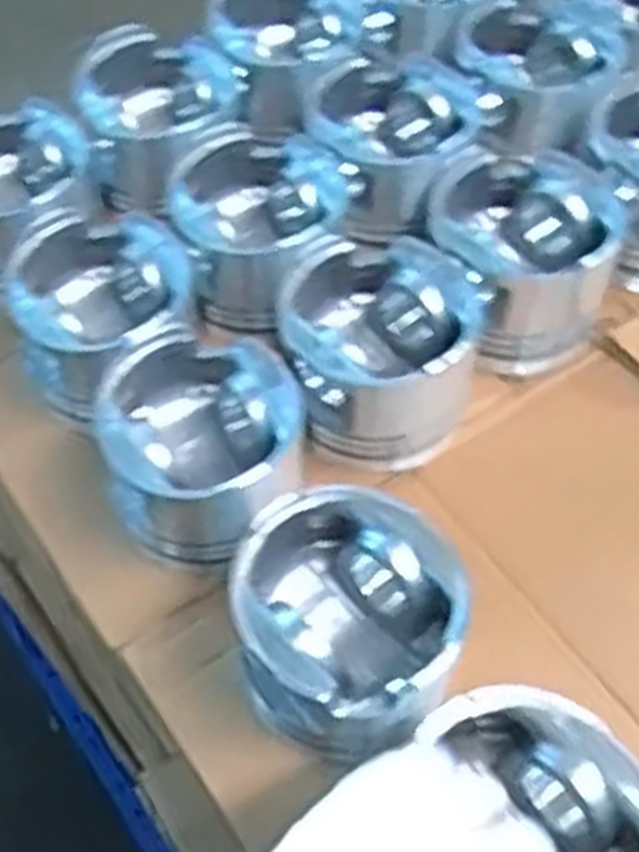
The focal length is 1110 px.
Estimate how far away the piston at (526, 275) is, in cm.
70.1
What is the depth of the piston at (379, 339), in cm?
65.6
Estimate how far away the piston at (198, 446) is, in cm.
61.3
